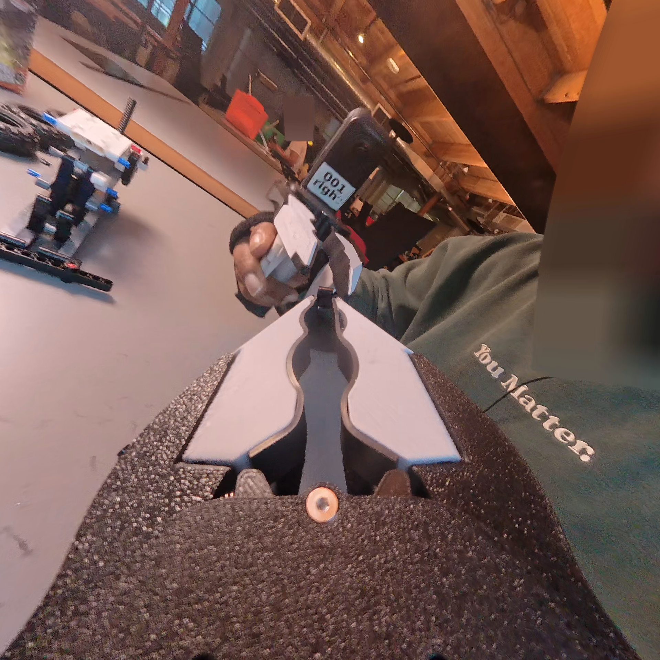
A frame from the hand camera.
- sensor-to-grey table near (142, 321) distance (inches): 9.4
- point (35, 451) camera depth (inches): 5.4
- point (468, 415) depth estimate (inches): 2.9
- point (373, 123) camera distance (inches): 9.0
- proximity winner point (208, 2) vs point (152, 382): point (152, 382)
